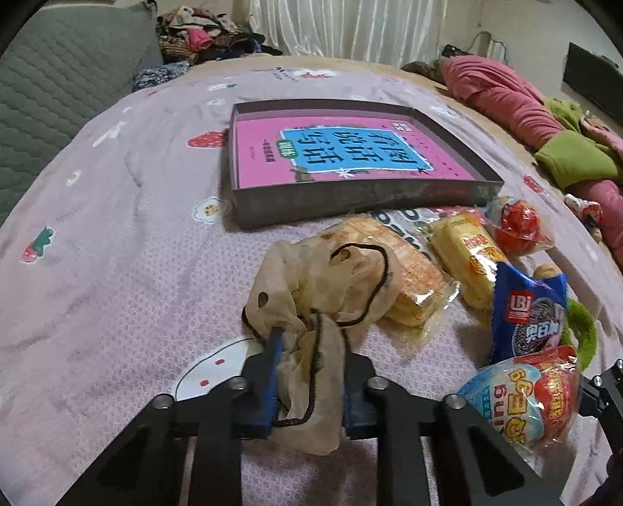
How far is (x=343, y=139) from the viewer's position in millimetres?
295

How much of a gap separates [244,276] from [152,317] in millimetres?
64

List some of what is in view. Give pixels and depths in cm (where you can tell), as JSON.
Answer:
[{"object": "shallow dark box", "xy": [356, 203], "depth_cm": 20.5}, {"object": "grey quilted headboard", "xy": [50, 92]}, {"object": "bed", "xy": [111, 243], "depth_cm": 15.9}, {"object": "beige drawstring pouch", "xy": [327, 284], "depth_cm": 11.0}]

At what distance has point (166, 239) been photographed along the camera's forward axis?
6.66 inches

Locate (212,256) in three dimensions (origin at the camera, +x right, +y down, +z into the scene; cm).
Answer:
(-6.7, 0.1, 16.4)

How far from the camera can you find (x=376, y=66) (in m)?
1.07

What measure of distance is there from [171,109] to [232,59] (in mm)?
1142

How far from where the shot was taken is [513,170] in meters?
0.33

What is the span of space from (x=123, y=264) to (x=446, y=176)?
0.34m

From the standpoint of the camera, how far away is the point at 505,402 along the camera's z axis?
2.74 inches

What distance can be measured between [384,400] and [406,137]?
36.5 centimetres

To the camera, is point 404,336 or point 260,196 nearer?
point 404,336

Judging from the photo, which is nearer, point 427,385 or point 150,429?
point 150,429

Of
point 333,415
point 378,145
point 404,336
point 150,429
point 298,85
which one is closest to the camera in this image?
point 150,429

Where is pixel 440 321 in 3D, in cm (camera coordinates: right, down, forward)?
(8.0, 4.1, 13.7)

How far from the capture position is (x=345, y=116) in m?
0.36

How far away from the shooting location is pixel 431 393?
0.11 meters

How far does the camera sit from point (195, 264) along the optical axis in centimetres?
15.7
